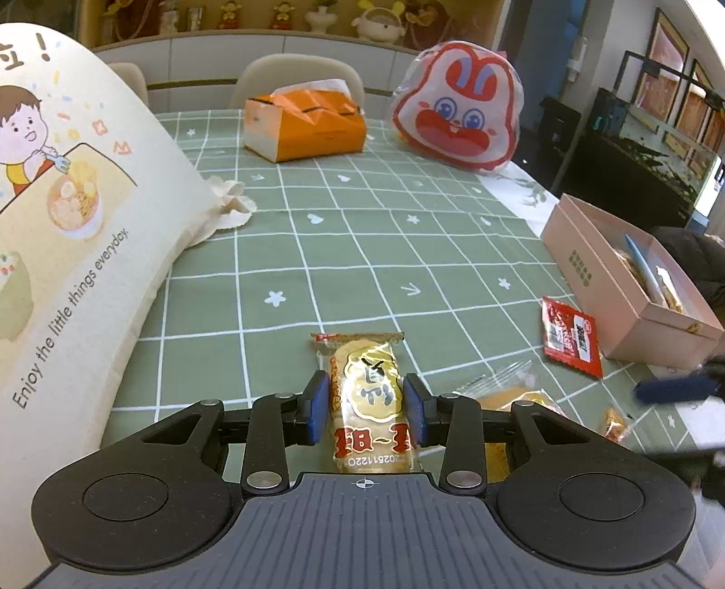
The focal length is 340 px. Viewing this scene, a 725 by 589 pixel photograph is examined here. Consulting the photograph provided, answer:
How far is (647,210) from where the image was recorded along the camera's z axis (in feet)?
4.461

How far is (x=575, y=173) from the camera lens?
5.950ft

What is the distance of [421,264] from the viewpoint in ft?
0.900

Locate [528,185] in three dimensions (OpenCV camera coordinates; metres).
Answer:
(0.284, -0.198, 0.510)

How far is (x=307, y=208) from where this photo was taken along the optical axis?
306 mm

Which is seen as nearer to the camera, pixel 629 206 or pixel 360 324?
pixel 360 324

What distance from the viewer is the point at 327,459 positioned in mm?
144

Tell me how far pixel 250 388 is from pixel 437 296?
150 mm

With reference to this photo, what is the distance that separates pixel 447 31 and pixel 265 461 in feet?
5.650

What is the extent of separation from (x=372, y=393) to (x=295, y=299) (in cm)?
10.0

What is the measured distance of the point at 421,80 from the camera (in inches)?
17.16

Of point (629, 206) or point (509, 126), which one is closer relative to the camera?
point (509, 126)

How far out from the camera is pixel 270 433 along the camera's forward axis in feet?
0.251

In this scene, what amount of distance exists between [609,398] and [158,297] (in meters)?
0.330

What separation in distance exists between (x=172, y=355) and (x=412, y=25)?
62.11 inches

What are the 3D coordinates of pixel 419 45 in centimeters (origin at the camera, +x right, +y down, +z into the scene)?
(25.5, -113.9, 119.0)

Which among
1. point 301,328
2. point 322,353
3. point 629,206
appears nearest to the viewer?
point 322,353

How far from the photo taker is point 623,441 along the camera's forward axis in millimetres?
174

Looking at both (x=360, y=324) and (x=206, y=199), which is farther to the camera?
(x=206, y=199)

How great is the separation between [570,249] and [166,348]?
371 millimetres

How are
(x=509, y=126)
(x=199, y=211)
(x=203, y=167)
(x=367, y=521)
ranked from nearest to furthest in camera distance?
(x=367, y=521), (x=199, y=211), (x=203, y=167), (x=509, y=126)

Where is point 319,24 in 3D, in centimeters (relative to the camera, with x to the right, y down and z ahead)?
(-17.5, -111.9, 102.9)

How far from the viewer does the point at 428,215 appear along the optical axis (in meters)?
0.344
